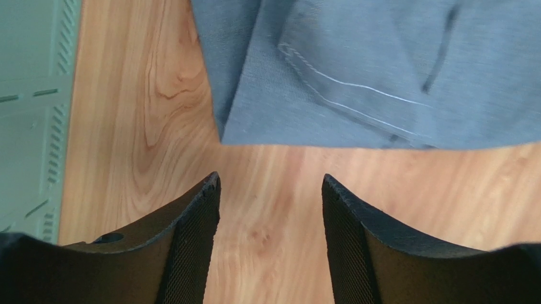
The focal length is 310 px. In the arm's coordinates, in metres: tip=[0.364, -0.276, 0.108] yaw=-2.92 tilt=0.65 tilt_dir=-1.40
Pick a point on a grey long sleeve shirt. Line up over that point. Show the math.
Grey long sleeve shirt: at (393, 47)
Spot straight below the gripper: (267, 143)
Gap right in the picture: about 0.081 m
Gap up in the picture: about 0.069 m
Picture right, in the arm's axes = (cos(yaw), sin(yaw)) = (cos(-2.92), sin(-2.92)) = (-0.976, -0.220)
Picture up, in the arm's axes = (-sin(yaw), cos(yaw)) = (0.220, -0.976)
Move = gap right * picture right + gap up * picture up = 0.081 * (-0.976, -0.220) + 0.069 * (0.220, -0.976) = (-0.064, -0.085) m
Target = tip + move = (0.364, -0.276) + (-0.064, -0.085) = (0.300, -0.361) m
Length of the move = sqrt((-0.064)^2 + (-0.085)^2) = 0.106 m
Lined up to begin with (within 0.02 m)? 0.106 >= 0.02, so no
